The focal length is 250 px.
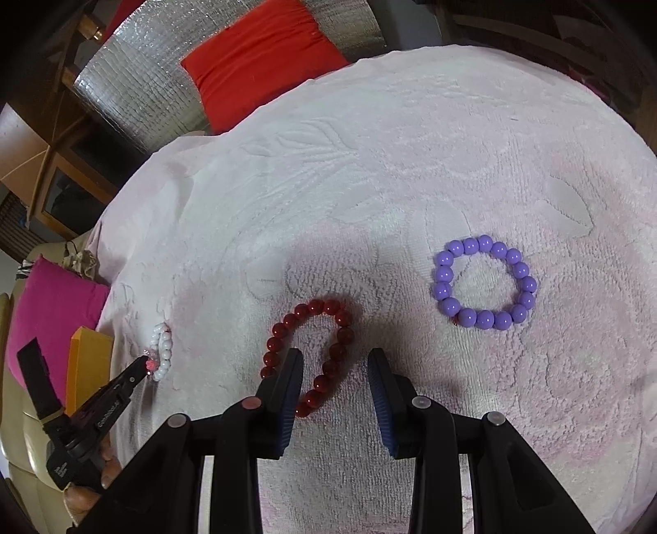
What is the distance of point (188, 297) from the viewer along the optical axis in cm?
21.4

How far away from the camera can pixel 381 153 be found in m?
0.182

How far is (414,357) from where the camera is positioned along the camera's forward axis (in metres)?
0.118

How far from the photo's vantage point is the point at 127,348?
259 mm

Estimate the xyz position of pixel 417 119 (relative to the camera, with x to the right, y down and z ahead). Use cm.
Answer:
(8.0, -15.9, 18.8)

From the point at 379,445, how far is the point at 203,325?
0.537 feet

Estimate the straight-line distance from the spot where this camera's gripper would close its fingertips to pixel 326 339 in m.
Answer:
0.015

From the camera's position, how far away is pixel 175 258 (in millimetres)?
261

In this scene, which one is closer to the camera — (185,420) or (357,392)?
(185,420)

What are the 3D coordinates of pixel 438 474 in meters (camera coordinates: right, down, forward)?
(0.025, 0.043, 0.043)

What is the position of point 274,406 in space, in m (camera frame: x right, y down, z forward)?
(-0.019, 0.039, 0.075)

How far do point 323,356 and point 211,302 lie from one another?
0.379 feet

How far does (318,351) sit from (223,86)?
0.729 meters

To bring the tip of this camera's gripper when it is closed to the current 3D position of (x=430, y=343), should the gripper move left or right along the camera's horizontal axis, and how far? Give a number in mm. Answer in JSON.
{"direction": "right", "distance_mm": 48}

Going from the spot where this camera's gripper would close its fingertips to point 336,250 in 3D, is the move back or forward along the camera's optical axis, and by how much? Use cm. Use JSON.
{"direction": "forward", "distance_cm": 3.0}

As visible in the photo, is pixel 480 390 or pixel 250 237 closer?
pixel 480 390

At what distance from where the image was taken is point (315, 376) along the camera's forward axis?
134 millimetres

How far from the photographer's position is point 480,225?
5.07 inches

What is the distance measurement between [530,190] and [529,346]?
10.5 cm

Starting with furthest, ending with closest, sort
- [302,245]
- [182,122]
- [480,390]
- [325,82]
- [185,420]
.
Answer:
[182,122]
[325,82]
[302,245]
[480,390]
[185,420]

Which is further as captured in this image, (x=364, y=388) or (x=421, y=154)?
(x=421, y=154)

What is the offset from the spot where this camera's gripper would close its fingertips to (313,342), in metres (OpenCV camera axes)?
(-0.012, -0.006, 0.014)

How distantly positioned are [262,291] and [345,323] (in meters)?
0.070

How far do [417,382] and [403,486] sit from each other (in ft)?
0.182

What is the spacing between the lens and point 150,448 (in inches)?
1.87

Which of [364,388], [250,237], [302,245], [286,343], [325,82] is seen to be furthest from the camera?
[325,82]

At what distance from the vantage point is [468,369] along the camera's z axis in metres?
0.104
